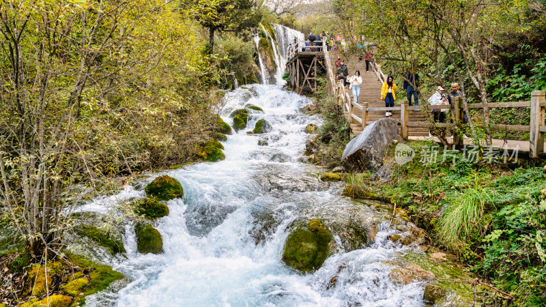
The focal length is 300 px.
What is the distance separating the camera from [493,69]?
33.2 feet

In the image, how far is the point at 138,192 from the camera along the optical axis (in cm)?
787

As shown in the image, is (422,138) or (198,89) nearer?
(422,138)

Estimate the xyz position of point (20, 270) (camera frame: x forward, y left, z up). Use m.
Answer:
(4.52, 3.83, -1.78)

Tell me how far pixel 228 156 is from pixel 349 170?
5.51 metres

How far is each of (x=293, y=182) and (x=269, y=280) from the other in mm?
4333

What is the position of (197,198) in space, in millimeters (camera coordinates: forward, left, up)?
(8211, 2078, -1232)

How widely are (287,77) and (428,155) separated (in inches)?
857

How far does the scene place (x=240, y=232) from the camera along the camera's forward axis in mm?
6883

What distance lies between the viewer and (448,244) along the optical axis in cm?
530

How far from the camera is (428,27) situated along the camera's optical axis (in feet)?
23.1

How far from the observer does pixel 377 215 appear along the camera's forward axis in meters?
6.69

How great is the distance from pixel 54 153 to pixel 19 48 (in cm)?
140

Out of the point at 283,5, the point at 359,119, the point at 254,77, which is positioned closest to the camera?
the point at 359,119

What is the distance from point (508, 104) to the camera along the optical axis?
589cm

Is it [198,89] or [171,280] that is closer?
[171,280]

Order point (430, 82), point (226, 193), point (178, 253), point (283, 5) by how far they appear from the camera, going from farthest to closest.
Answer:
1. point (283, 5)
2. point (430, 82)
3. point (226, 193)
4. point (178, 253)

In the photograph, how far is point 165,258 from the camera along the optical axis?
6254mm

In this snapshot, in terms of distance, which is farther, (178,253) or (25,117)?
(178,253)

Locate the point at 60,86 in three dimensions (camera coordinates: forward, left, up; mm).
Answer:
(4262, 3041, 952)

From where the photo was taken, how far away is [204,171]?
10.6 meters

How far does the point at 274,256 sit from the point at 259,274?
1.83ft

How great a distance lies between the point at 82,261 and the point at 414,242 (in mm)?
6075
